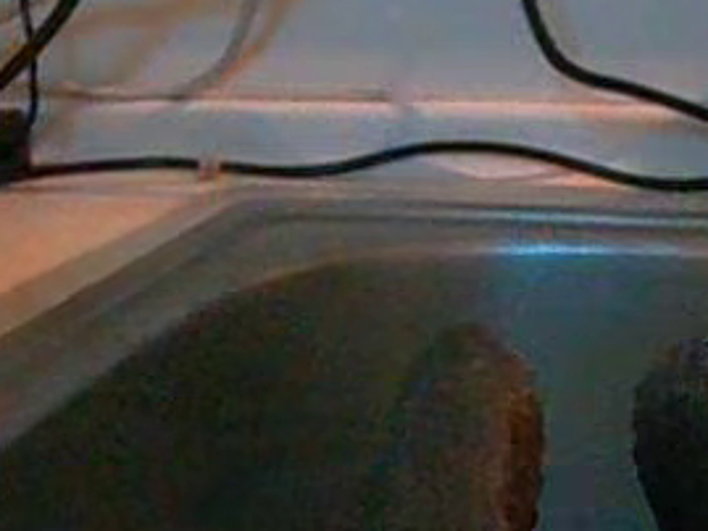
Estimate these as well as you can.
How far away does the point at (461,521) sit from the point where this was shot?
A. 5.3in
B. 2.6in
B
How far is the point at (461,521) located from the point at (85,390)?
A. 20.8in
B. 10.1in
C. 42.8in
D. 4.9in
B
Now find how far the point at (11,69) is from the point at (251,243).
A. 9.2in
B. 2.8in
C. 4.2in
D. 6.2in
D
Find the depth of the point at (85,390).
A. 2.9in
B. 12.2in
C. 24.9in
D. 5.9in
B
Which of the point at (11,69) and the point at (656,479) is the camera farther from?
A. the point at (656,479)
B. the point at (11,69)
B
How far into the scene is the point at (696,3), counting from the camera?
A. 12.7in
B. 18.0in
C. 6.3in
D. 9.0in
B
